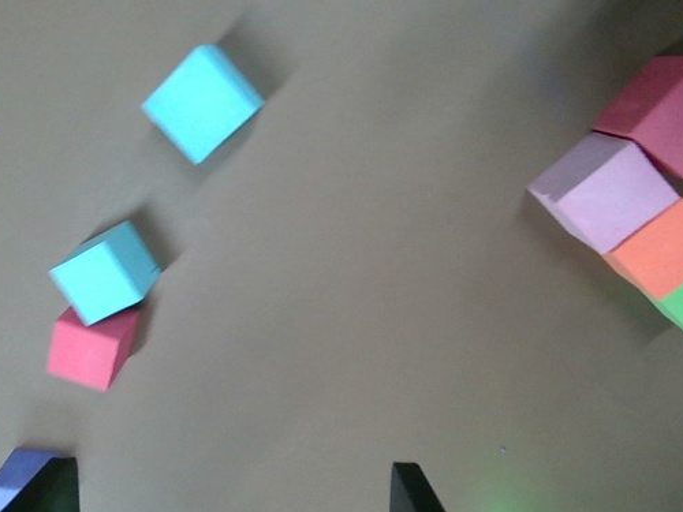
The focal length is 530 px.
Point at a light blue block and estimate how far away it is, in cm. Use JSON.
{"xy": [205, 98], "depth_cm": 38.2}
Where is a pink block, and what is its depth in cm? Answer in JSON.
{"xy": [88, 355], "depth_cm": 48.4}
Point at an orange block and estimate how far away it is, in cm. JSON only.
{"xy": [661, 256], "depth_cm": 39.7}
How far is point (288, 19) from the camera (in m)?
0.408
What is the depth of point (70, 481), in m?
0.148
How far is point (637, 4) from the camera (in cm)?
38.3
